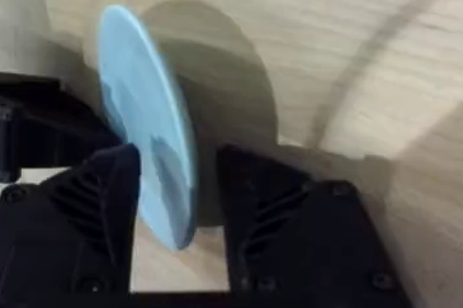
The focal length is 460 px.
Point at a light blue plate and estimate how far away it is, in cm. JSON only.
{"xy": [145, 103], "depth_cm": 19.8}
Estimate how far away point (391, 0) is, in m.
0.162
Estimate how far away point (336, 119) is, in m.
0.182
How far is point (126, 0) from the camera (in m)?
0.246
